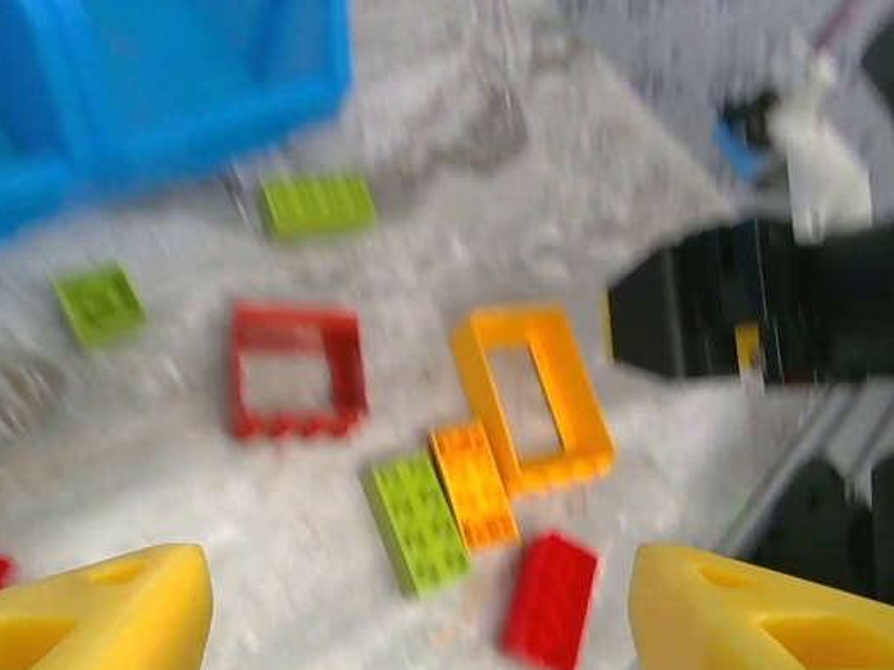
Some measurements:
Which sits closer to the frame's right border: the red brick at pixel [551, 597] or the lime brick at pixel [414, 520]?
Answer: the red brick
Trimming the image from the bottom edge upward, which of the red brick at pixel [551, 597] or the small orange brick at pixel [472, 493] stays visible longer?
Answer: the small orange brick
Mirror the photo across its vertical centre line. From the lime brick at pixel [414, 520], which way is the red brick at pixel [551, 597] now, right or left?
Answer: left
